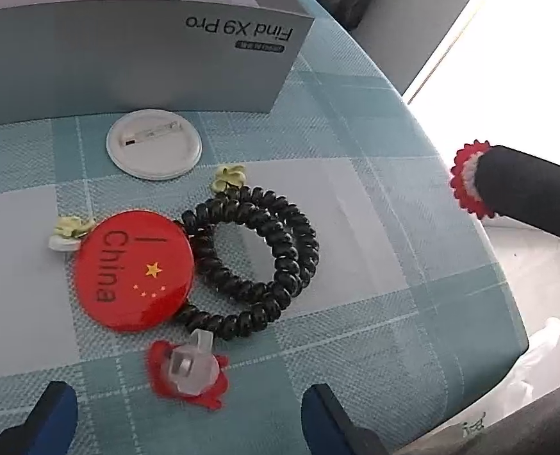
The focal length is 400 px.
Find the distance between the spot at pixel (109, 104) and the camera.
Around 16.4 cm.
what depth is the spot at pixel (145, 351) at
I'd estimate 12.1 cm.
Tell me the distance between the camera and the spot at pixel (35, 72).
Roughly 13.2 cm from the viewpoint.
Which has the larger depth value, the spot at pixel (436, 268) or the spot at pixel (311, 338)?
The spot at pixel (436, 268).
